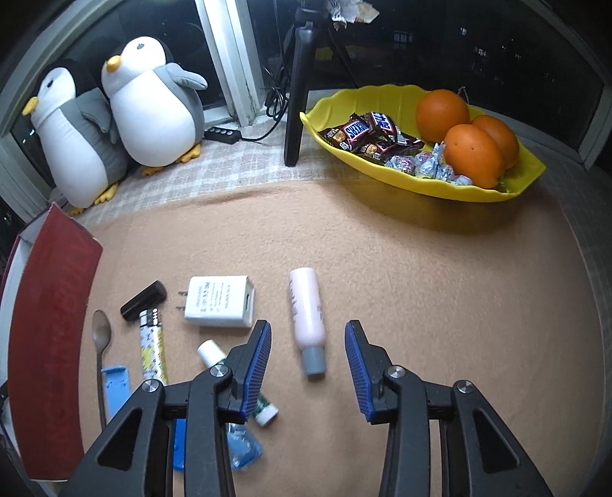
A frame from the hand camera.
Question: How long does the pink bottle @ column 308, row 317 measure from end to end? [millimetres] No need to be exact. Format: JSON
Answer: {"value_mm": 75}

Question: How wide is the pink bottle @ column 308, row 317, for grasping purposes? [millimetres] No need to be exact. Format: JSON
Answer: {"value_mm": 19}

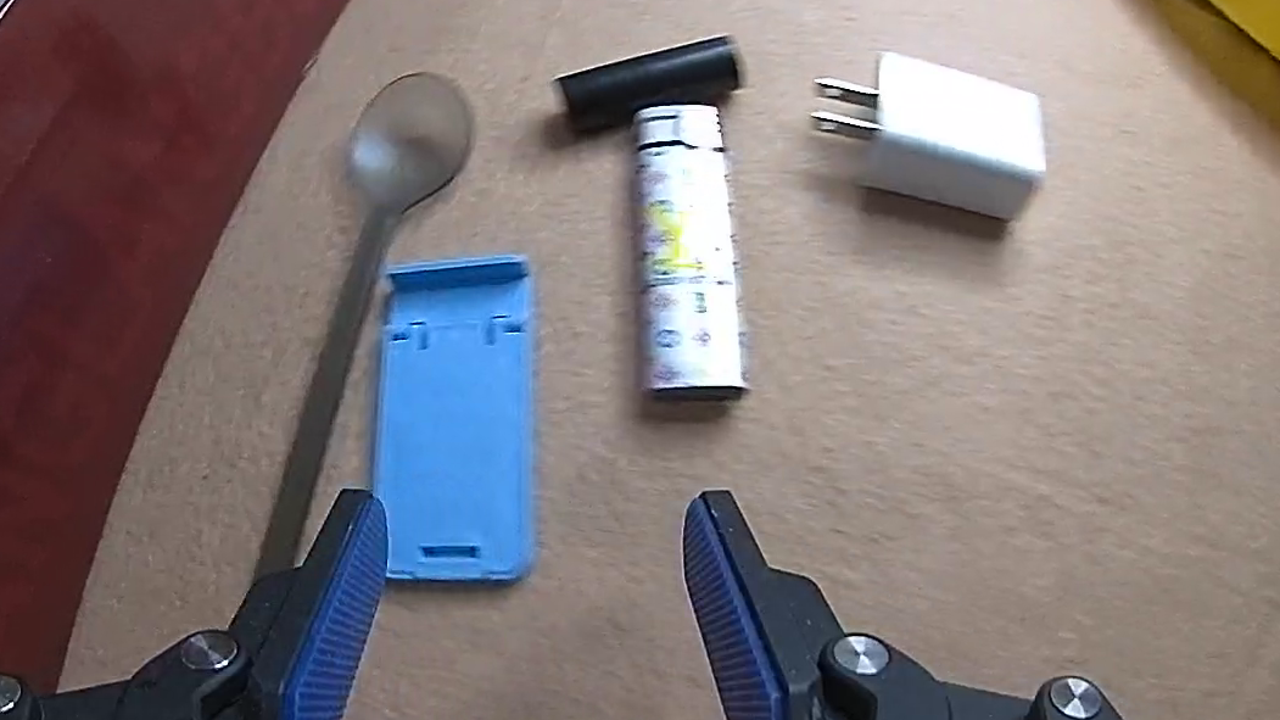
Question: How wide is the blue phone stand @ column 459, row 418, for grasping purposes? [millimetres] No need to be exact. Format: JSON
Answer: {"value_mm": 39}

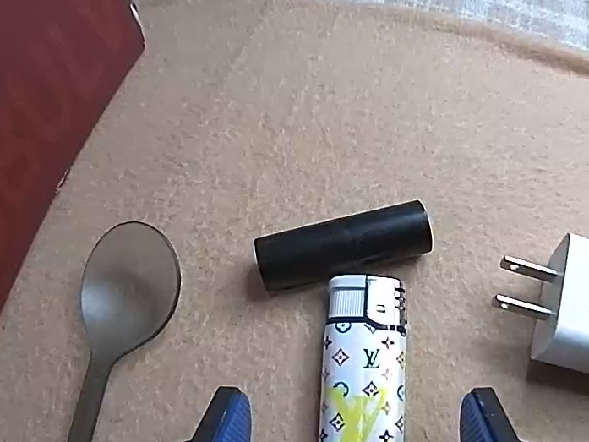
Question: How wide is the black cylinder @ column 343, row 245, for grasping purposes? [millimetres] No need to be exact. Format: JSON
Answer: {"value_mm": 17}

